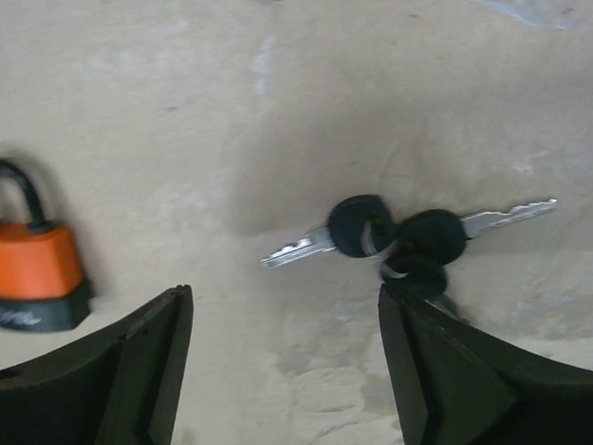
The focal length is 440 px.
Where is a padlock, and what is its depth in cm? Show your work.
Location: (32, 286)
Endpoints: (3, 158), (40, 330)
Span in the image = sqrt((40 - 3)**2 + (330 - 158)**2) = 176 px
Actual span ~ 7.1 cm
Distance = focal length * actual span / span in the image = 440 * 7.1 / 176 = 17.8 cm
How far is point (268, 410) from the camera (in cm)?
21.5
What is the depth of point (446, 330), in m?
0.098
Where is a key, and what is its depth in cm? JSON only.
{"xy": [360, 231], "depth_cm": 15.5}
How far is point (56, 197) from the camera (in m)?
0.179
